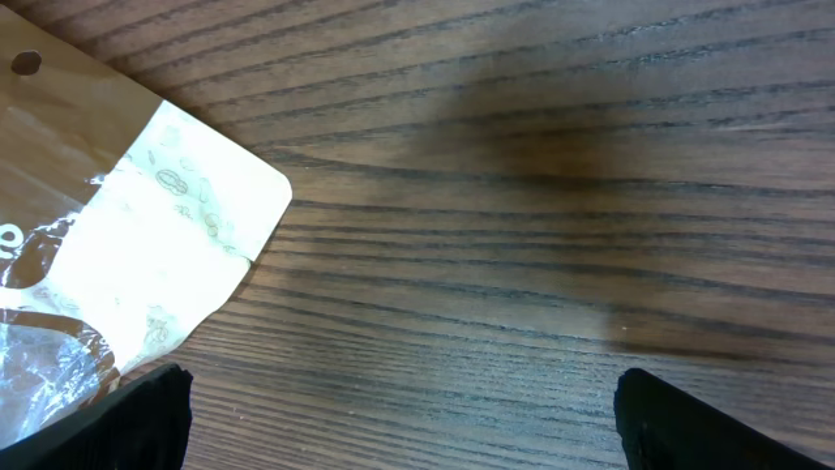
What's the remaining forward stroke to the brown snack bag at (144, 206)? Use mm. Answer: 56
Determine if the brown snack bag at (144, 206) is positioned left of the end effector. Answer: yes
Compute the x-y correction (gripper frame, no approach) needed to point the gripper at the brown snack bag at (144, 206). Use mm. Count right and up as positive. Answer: (-88, 22)
